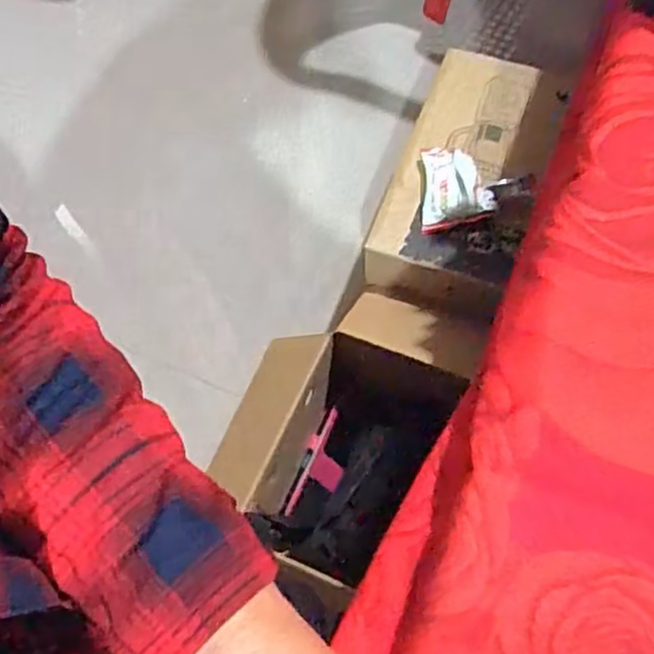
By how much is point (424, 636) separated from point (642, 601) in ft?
0.325

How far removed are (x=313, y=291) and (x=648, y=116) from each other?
0.729 m

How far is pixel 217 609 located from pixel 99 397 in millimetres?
95

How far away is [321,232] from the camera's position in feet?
3.731

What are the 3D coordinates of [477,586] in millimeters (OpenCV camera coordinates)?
(68, 118, 319)

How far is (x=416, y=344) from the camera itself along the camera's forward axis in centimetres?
75.5

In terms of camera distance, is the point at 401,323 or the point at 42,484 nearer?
the point at 42,484

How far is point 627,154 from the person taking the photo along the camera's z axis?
1.452 feet

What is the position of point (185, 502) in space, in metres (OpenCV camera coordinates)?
(-0.053, 0.066, 0.262)

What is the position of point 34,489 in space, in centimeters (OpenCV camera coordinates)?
(-10.7, 5.9, 25.6)

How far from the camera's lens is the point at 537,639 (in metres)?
0.308

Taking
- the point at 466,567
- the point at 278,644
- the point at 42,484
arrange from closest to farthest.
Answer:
the point at 278,644
the point at 42,484
the point at 466,567

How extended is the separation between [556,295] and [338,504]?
0.410 meters

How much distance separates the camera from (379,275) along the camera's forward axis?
832 mm

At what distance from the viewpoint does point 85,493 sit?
0.255 m

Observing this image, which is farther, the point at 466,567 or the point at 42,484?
the point at 466,567

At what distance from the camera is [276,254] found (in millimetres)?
1170

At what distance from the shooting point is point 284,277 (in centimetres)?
116.4

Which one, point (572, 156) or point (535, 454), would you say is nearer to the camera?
point (535, 454)

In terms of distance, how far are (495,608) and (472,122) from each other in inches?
27.28

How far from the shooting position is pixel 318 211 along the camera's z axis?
45.31 inches

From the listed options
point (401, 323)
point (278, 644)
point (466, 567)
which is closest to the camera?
point (278, 644)

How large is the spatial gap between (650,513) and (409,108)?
3.097 ft
